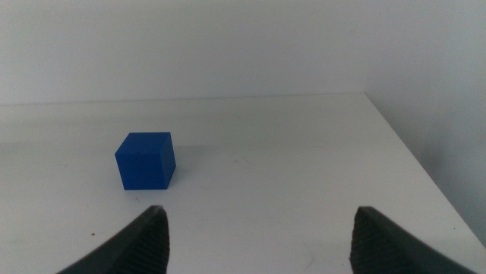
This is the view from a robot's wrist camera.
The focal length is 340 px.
Give the along-axis distance from the fingertip plane to the blue cube @ (146, 160). No need to be exact.

256 millimeters

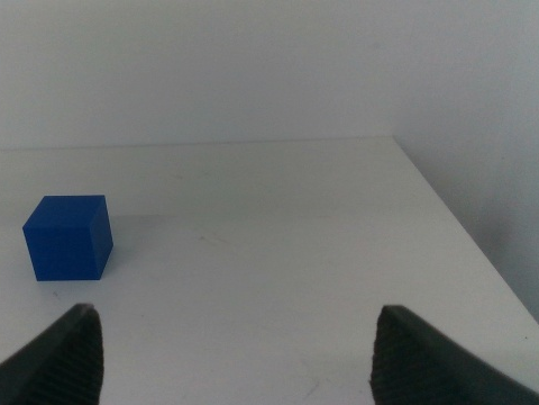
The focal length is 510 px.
Give the along-axis distance from the fingertip plane to the blue cube @ (69, 237). No need to be exact.

256 millimeters

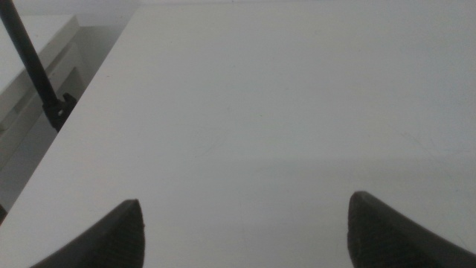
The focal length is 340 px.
Give the along-axis distance from the fingertip plane to the black stand pole @ (33, 71). No need to be exact.

304 millimeters

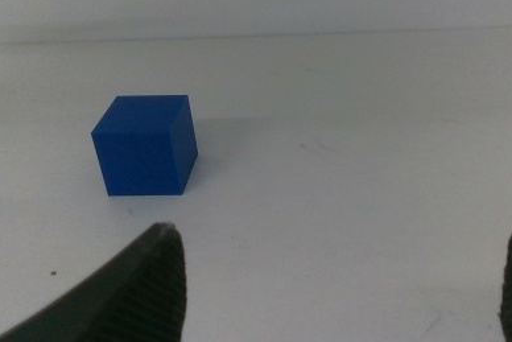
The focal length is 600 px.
Give the along-axis distance from the fingertip plane to the blue cube @ (145, 145). No need to be exact.

255 millimeters

